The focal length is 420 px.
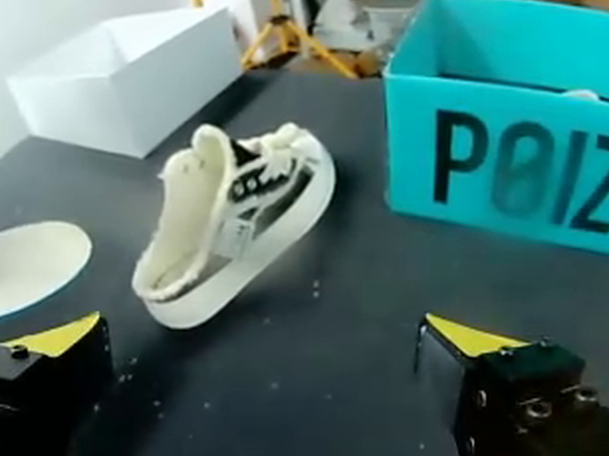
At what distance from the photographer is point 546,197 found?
1.090 ft

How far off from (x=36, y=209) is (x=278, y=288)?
1.367 feet

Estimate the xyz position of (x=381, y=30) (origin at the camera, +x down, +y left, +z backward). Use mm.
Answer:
(-1133, -472, -2221)

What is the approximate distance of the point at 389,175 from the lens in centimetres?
40.4

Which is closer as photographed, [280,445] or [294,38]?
[280,445]

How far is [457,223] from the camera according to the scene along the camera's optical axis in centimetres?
40.4

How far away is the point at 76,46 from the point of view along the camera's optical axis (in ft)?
2.509

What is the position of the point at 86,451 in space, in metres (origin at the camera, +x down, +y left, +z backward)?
(0.193, 0.174, -0.279)

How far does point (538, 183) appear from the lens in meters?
0.327

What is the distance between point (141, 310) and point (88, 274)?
0.099 m

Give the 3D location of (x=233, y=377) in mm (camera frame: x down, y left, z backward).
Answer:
(123, 56, -324)

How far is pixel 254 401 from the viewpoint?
30.6 centimetres

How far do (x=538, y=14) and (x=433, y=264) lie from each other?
0.373 m

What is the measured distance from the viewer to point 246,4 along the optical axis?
7.441 ft

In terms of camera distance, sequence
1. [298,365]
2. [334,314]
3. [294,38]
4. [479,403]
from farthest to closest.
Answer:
[294,38], [334,314], [298,365], [479,403]

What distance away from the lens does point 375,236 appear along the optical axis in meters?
0.413

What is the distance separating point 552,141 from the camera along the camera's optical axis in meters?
0.295

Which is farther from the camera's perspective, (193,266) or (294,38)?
(294,38)

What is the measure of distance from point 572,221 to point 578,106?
0.387ft

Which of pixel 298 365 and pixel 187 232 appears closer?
pixel 298 365

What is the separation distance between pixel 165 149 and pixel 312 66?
6.358 feet

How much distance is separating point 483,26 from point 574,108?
29.6cm

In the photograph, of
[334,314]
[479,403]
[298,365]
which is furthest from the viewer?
[334,314]
